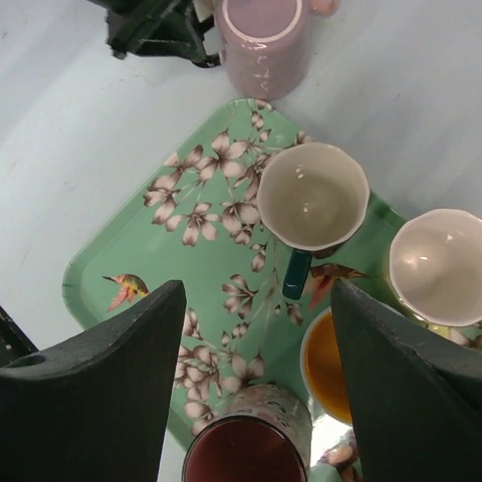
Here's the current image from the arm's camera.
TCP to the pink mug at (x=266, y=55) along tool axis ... 268 millimetres
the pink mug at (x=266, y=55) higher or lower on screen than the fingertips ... Higher
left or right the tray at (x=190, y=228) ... Left
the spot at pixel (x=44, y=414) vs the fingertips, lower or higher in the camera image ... Lower
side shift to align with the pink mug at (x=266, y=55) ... Right 7 millimetres
